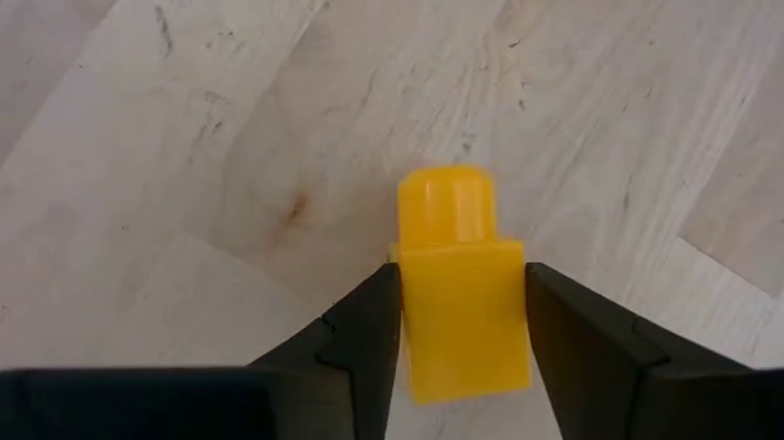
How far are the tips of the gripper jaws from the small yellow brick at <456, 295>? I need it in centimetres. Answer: 0.8
